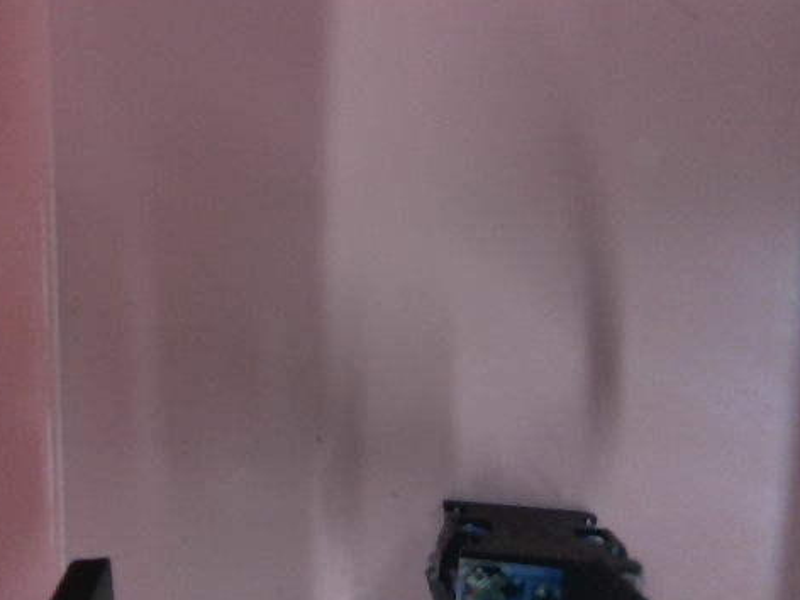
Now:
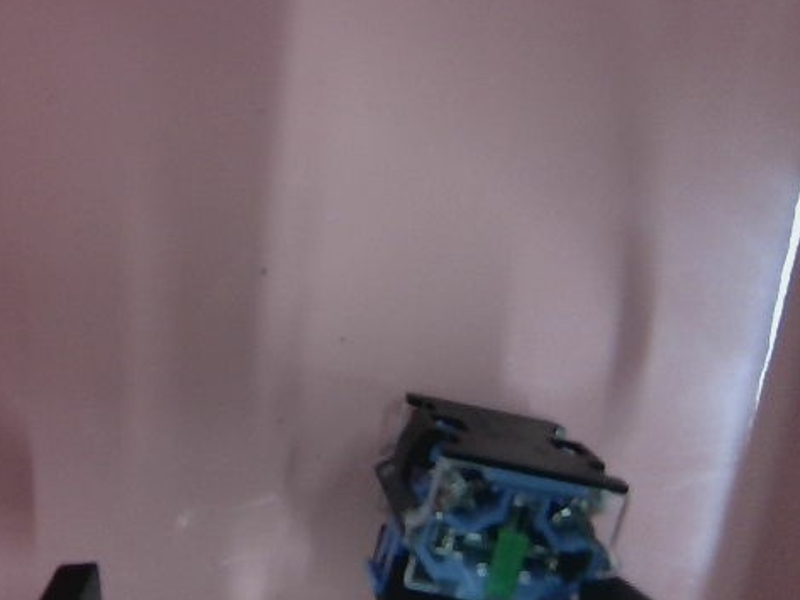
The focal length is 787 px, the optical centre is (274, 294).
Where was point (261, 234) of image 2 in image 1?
[311, 370]
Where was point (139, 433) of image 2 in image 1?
[219, 553]
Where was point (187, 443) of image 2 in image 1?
[262, 560]
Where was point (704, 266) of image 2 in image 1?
[714, 364]
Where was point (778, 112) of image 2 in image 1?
[761, 223]
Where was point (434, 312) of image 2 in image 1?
[472, 426]
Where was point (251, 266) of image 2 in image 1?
[305, 399]
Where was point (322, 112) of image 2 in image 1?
[354, 262]
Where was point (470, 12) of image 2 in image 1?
[472, 167]
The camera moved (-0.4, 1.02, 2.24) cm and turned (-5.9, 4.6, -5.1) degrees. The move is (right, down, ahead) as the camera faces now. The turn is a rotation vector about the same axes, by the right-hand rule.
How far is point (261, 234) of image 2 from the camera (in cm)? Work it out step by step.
In image 1: (311, 370)
Lens distortion: small
Without the rotation = (311, 370) rotated by (5.9, -4.6, 5.1) degrees = (245, 289)
Disparity in y = 289 - 234 = 55 px
Pixels from centre = 289 - 294 = -5 px
Depth = (focal length * move down - pixels from centre * move ahead) / disparity = (787 * 1.02 - (-5) * 2.24) / 55 = (802.74 - (-11.2)) / 55 = 813.94 / 55 = 14.8 cm
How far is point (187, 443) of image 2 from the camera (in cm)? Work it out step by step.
In image 1: (262, 560)
Lens distortion: small
Without the rotation = (262, 560) rotated by (5.9, -4.6, 5.1) degrees = (180, 469)
Disparity in y = 469 - 443 = 26 px
Pixels from centre = 469 - 294 = 175 px
Depth = (focal length * move down - pixels from centre * move ahead) / disparity = (787 * 1.02 - 175 * 2.24) / 26 = (802.74 - 392) / 26 = 410.74 / 26 = 15.8 cm
